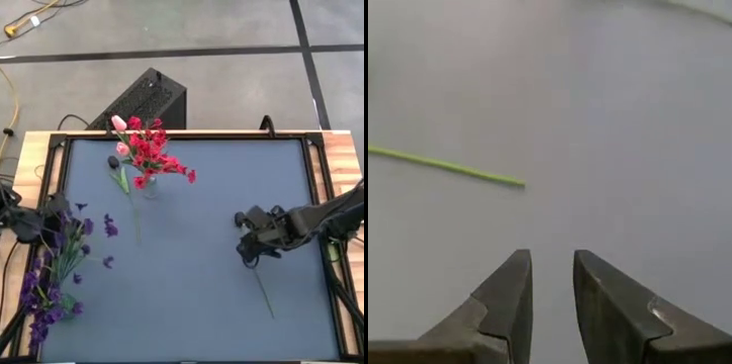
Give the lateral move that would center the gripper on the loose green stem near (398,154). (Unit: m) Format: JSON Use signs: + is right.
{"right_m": -0.105}
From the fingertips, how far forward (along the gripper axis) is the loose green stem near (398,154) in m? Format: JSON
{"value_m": 0.181}
